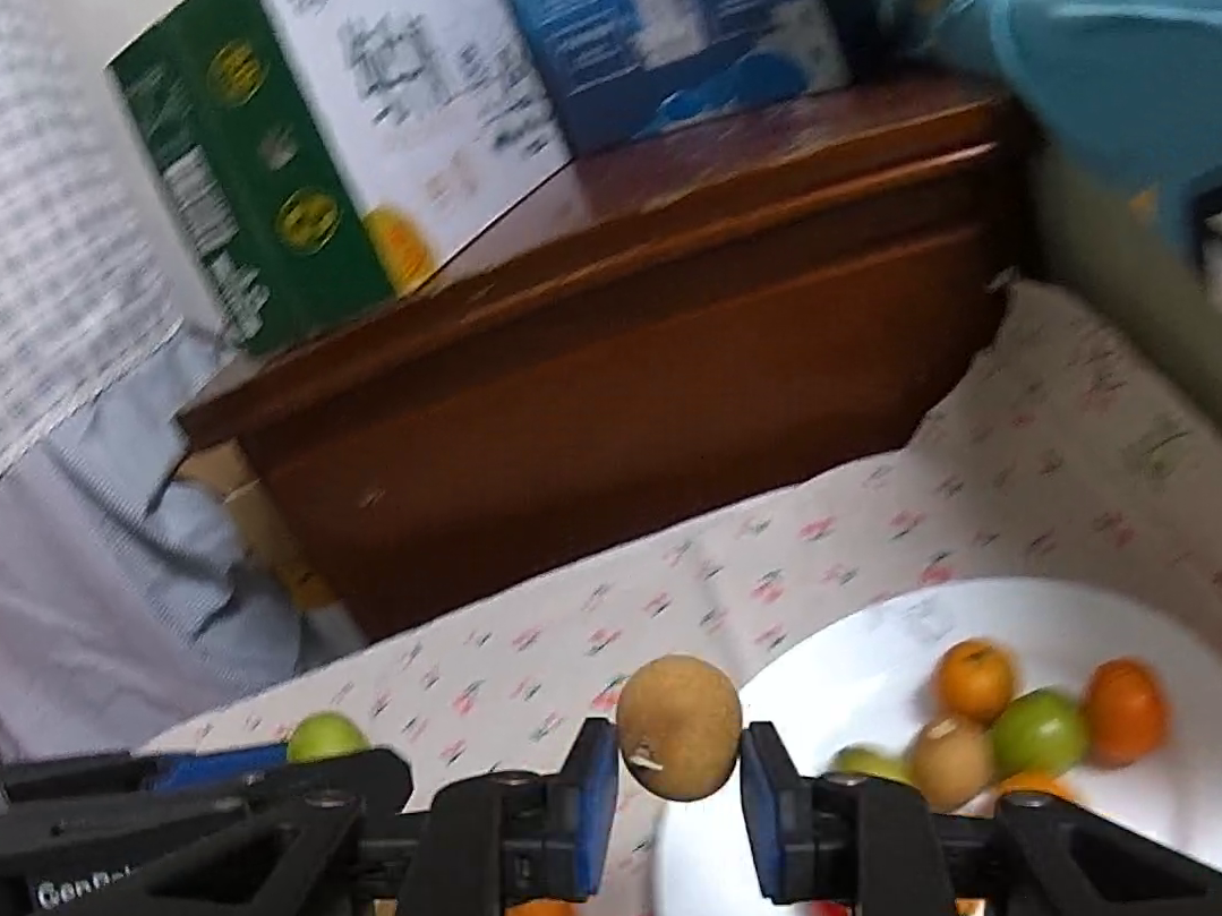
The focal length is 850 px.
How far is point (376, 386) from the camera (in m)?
0.43
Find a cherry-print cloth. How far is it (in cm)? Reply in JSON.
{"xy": [1066, 462], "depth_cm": 32.4}
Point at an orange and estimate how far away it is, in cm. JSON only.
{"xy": [1128, 708], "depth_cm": 23.1}
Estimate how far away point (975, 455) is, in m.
0.39
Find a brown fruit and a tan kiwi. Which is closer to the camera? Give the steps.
Brown fruit: at (682, 708), depth ≈ 14.3 cm
Tan kiwi: at (953, 753), depth ≈ 24.8 cm
Compare the depths: 14.3 < 24.8
Answer: brown fruit
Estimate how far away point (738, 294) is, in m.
0.40
